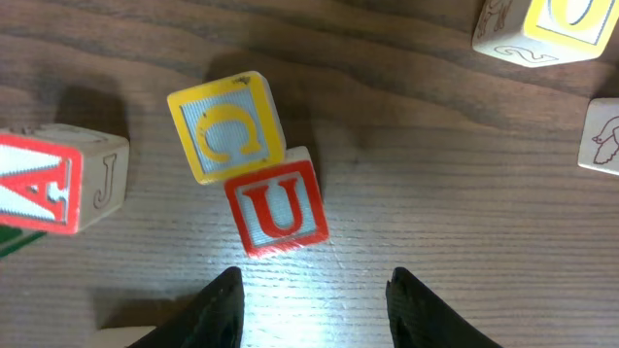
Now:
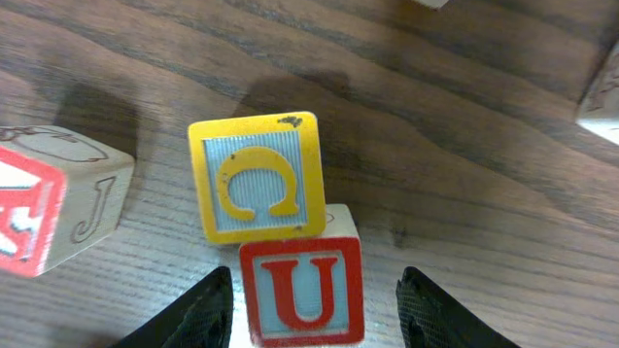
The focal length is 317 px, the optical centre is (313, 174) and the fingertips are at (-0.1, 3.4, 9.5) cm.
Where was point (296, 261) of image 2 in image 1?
[267, 185]
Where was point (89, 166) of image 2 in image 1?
[96, 145]
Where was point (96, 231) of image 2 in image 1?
[110, 201]
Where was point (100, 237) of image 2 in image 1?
[114, 206]
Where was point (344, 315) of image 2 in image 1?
[311, 222]
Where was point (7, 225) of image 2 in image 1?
[45, 197]
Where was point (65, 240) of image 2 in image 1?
[90, 205]
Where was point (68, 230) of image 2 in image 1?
[90, 197]
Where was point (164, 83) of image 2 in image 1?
[140, 73]
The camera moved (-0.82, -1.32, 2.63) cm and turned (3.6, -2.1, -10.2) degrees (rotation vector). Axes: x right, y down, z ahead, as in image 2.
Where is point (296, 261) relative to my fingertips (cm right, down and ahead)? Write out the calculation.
In image 1: (267, 185)
Lens distortion: small
Corrected for the turn = (267, 185) rotated by (-3.6, 2.1, 10.2) degrees = (276, 198)
Shift in y = 198 − 261 = -63 px
Pixels from centre = 198 − 174 = 24 px
Depth = (focal length × move down − pixels from centre × move ahead) / shift = (317 × (-1.32) − 24 × 2.63) / (-63) = (-418.44 − 63.12) / (-63) = -481.56 / (-63) = 7.6 cm
Right of the camera = (x − centre x) × depth / focal length = (296 − 313) × 7.6 / 317 = -0.4 cm
Down from the camera = (y − centre y) × depth / focal length = (261 − 174) × 7.6 / 317 = 2.1 cm
From the fingertips = (right, down, depth) − fingertips = (-0.4, 2.1, 7.6) − (-0.1, 3.4, 9.5) = (-0.3, -1.3, -1.9) cm
Between the fingers? no
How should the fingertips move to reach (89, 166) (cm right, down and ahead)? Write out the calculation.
In image 1: (96, 145)
Lens distortion: small
Corrected for the turn = (96, 145) rotated by (-3.6, 2.1, 10.2) degrees = (121, 130)
Shift in y = 130 − 166 = -36 px
Pixels from centre = 130 − 174 = -44 px
Depth = (focal length × move down − pixels from centre × move ahead) / shift = (317 × (-1.32) − (-44) × 2.63) / (-36) = (-418.44 − (-115.72)) / (-36) = -302.72 / (-36) = 8.4 cm
Right of the camera = (x − centre x) × depth / focal length = (89 − 313) × 8.4 / 317 = -5.9 cm
Down from the camera = (y − centre y) × depth / focal length = (166 − 174) × 8.4 / 317 = -0.2 cm
From the fingertips = (right, down, depth) − fingertips = (-5.9, -0.2, 8.4) − (-0.1, 3.4, 9.5) = (-5.8, -3.6, -1.1) cm
Between the fingers? no
